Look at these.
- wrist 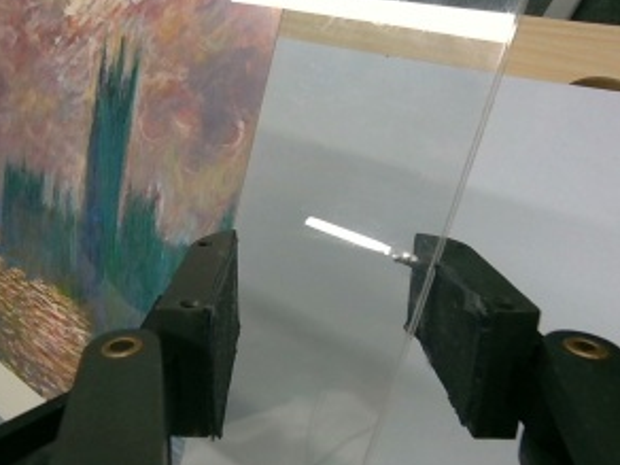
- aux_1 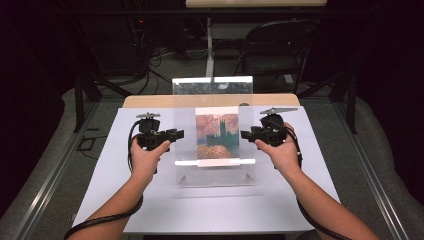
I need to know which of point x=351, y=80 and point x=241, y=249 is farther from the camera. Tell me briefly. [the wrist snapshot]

Looks like point x=241, y=249.

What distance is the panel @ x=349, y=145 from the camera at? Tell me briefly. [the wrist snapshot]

0.103 metres, roughly.

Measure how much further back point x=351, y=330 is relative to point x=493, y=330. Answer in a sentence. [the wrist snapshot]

I'd say 0.042 metres.

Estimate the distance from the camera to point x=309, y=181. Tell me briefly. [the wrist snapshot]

0.112 metres or so.

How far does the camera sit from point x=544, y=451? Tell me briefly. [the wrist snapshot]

About 0.071 metres.

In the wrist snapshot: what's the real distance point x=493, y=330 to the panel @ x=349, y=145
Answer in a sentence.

It's about 0.050 metres.

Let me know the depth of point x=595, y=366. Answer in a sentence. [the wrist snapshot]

It's about 0.067 metres away.

